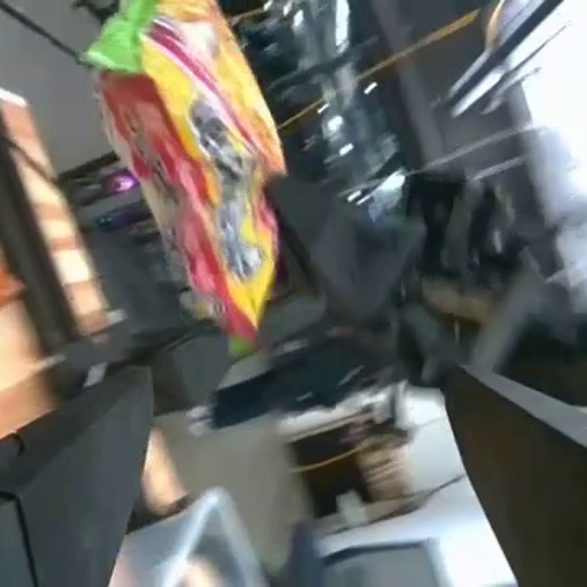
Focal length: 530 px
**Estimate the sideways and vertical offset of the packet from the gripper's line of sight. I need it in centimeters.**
3.7cm to the left and 3.3cm up

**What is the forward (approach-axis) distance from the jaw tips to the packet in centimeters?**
12.8cm

